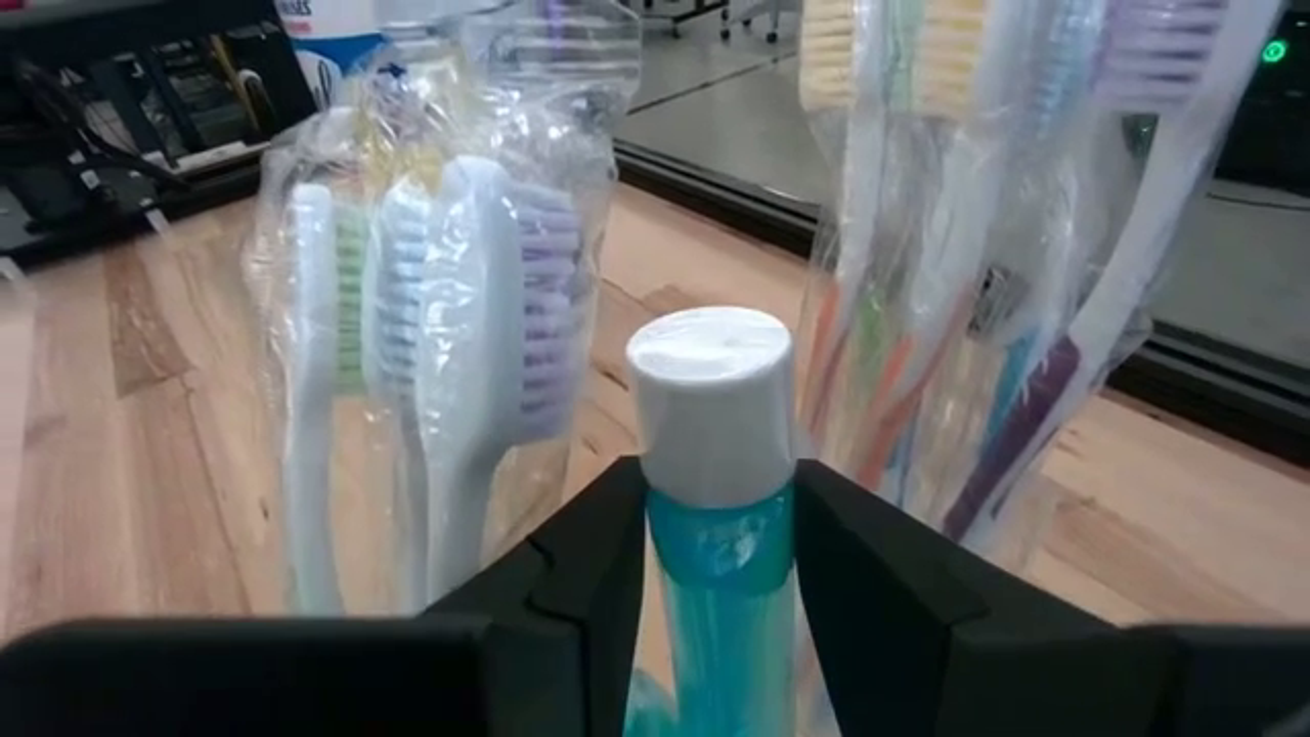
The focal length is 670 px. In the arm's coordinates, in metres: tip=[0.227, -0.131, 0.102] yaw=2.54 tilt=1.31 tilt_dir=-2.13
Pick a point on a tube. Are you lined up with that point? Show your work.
Tube: pixel (713, 510)
Going straight down, the gripper lands at: (719, 484)
Offset right in the image ≈ -0.001 m
Offset up in the image ≈ -0.014 m
Image right, in the arm's axes = (cos(yaw), sin(yaw)) = (cos(2.54), sin(2.54)) = (-0.824, 0.566)
Image up, in the arm's axes = (-sin(yaw), cos(yaw)) = (-0.566, -0.824)
Move = offset right × image right + offset up × image up = -0.001 × (-0.824, 0.566) + (-0.014) × (-0.566, -0.824) = (0.009, 0.011) m
Target = tip + move = (0.227, -0.131) + (0.009, 0.011) = (0.236, -0.120) m
Distance to move = √(0.009² + 0.011²) = 0.014 m
Lined up (within 0.02 m)? 0.014 < 0.02, so yes
